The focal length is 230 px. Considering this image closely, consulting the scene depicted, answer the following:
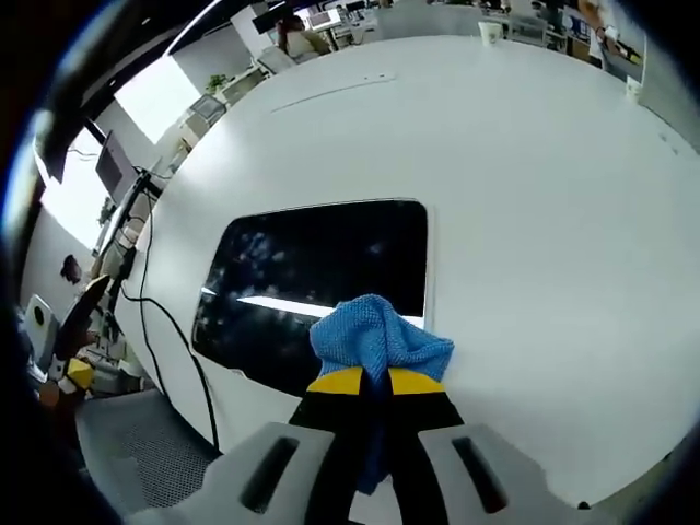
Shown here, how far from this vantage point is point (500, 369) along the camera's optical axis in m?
0.110

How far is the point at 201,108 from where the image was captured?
194.8 centimetres

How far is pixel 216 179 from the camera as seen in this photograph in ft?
1.110

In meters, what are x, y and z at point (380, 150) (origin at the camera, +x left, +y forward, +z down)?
(-0.018, 0.223, -0.122)

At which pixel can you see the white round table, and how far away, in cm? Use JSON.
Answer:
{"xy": [525, 197], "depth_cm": 15.0}

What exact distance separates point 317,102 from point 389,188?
31.3 centimetres

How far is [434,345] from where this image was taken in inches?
4.29

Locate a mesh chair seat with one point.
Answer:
(132, 448)

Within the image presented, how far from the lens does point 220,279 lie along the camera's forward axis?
0.208m

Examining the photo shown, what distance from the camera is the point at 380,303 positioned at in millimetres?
124

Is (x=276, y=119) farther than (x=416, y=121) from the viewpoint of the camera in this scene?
Yes

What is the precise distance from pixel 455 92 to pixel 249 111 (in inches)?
23.12

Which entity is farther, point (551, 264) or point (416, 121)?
point (416, 121)

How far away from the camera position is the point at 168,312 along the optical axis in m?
0.228

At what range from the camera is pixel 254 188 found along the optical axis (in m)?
0.267

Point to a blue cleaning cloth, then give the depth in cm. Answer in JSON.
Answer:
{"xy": [377, 337], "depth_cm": 11.2}

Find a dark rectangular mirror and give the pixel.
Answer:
(317, 278)

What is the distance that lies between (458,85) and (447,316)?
35.6cm

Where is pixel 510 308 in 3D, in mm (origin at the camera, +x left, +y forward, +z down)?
(-94, 123, 28)

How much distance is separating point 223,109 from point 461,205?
3393 millimetres

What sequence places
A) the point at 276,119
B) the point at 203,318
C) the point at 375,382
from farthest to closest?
the point at 276,119 > the point at 203,318 > the point at 375,382
